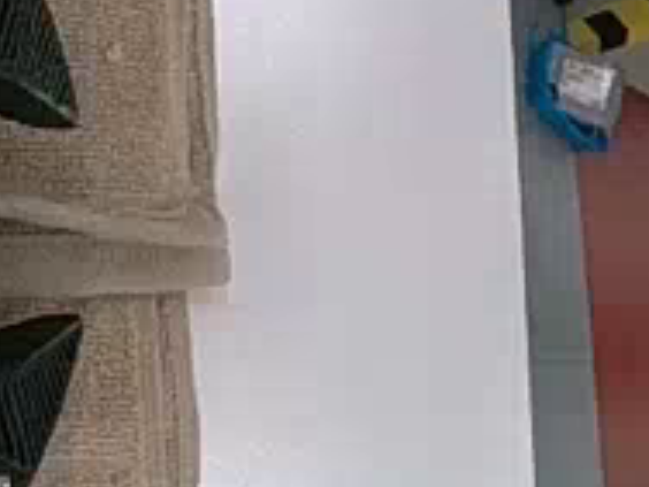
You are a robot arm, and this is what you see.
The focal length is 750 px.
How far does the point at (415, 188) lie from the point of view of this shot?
Depth: 13.1 inches.
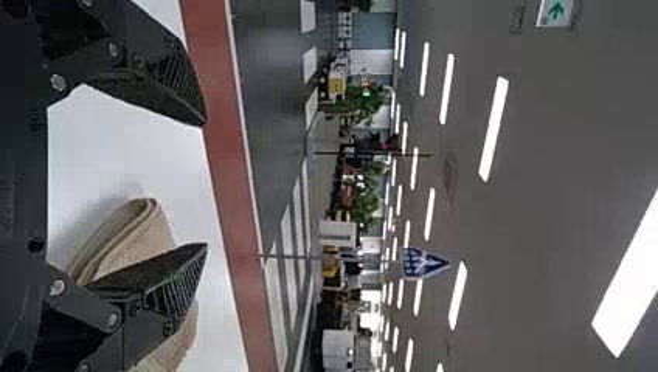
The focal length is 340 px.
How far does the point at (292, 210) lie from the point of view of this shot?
Depth: 217.9 inches.
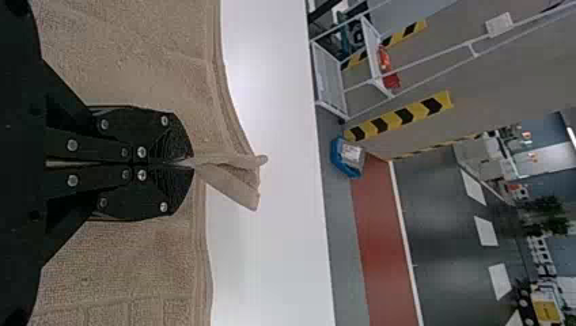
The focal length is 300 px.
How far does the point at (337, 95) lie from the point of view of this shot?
Depth: 90.9 inches.
